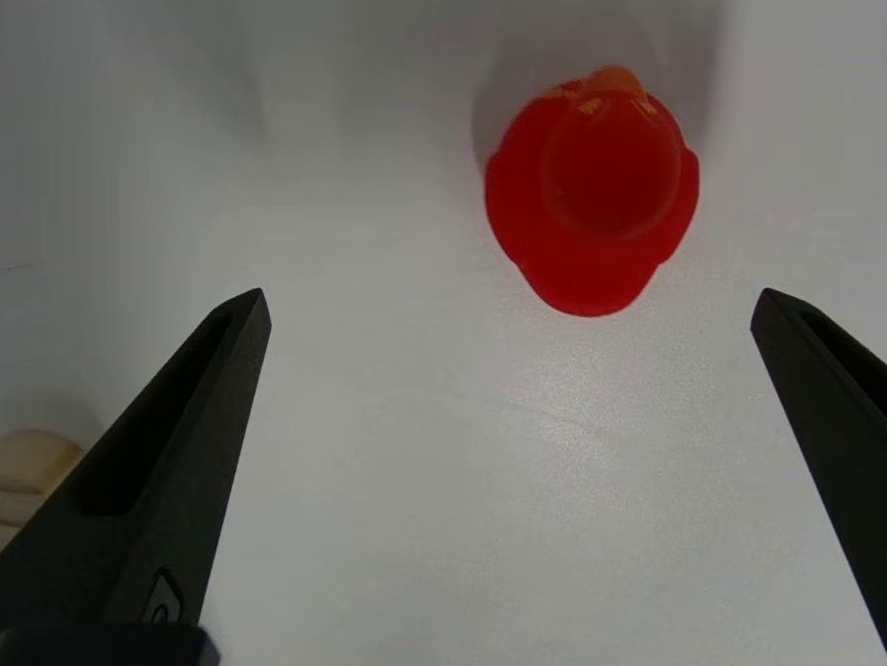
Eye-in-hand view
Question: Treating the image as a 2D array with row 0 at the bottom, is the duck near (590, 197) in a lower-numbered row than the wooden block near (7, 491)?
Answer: No.

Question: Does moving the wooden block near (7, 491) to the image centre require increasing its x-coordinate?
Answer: Yes.

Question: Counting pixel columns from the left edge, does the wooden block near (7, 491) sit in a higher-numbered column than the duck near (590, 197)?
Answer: No.

